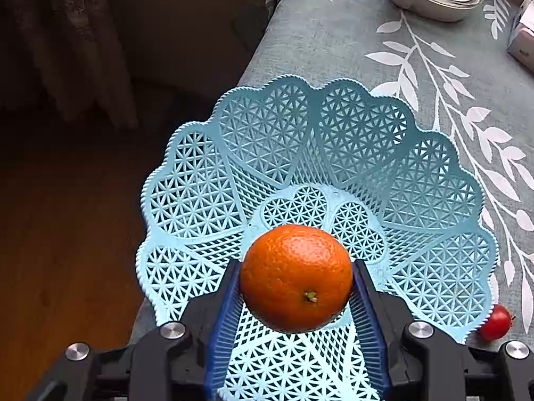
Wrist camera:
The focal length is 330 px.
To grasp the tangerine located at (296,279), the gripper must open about 4 cm.
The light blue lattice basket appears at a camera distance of 24 cm.
